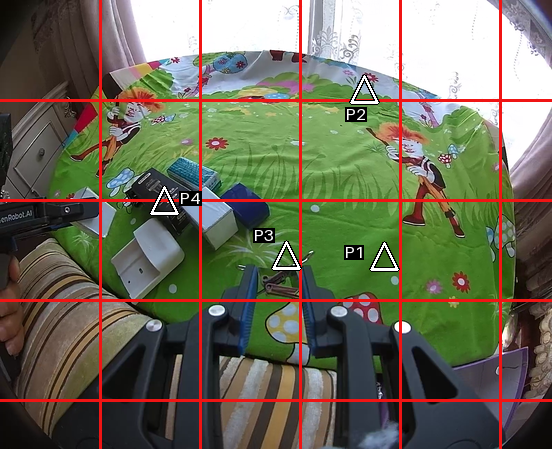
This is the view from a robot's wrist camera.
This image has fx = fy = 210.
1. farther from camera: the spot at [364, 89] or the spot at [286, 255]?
The spot at [364, 89]
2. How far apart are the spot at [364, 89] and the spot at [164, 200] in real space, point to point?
49.5 cm
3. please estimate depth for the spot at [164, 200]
20.0 cm
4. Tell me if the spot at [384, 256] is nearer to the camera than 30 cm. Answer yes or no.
Yes
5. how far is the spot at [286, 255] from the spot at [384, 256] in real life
10.7 cm
